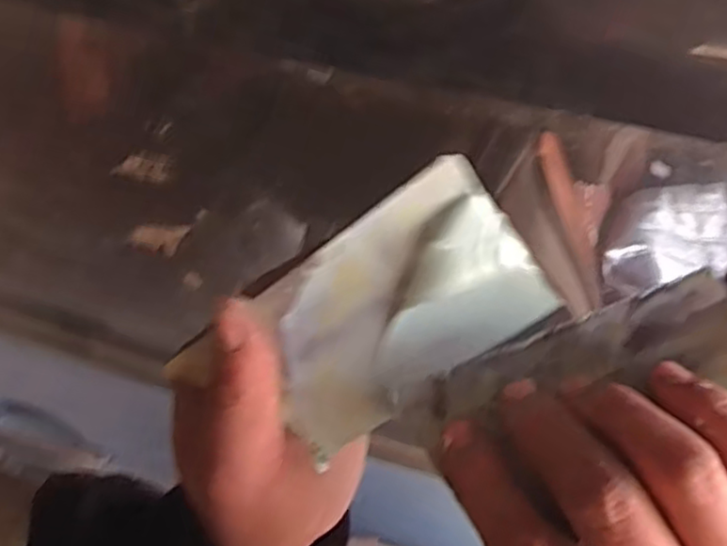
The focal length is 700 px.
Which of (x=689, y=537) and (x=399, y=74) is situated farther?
(x=399, y=74)

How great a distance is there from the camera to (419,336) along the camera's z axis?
0.264 metres

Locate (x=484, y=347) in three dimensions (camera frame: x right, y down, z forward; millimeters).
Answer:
(47, 29, 271)

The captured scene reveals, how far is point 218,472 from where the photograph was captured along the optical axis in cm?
25.7

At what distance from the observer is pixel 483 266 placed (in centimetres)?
24.8

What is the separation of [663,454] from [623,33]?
0.140 m

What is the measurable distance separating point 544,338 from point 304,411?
0.100 metres

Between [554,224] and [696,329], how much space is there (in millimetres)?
380

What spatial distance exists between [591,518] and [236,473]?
12.5 cm

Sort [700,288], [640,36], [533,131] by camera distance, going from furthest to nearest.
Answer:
1. [533,131]
2. [700,288]
3. [640,36]

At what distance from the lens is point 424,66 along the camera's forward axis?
0.878ft

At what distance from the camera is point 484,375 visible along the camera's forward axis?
0.878ft

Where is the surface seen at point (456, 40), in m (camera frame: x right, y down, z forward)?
(0.034, -0.086, 0.256)

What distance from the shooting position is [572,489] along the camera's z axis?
213 mm

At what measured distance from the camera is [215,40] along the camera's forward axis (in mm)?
290

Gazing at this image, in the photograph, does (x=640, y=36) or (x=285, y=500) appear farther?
(x=285, y=500)

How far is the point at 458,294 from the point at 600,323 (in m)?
0.059

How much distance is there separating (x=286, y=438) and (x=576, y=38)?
0.596 ft

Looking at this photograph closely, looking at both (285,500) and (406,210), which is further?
(285,500)

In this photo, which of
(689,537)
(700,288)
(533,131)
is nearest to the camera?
(689,537)

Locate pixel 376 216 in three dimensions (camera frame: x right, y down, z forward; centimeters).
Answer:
(0.5, -1.9, 24.2)

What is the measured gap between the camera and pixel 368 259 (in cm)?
25.0

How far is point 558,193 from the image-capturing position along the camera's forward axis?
2.067 ft
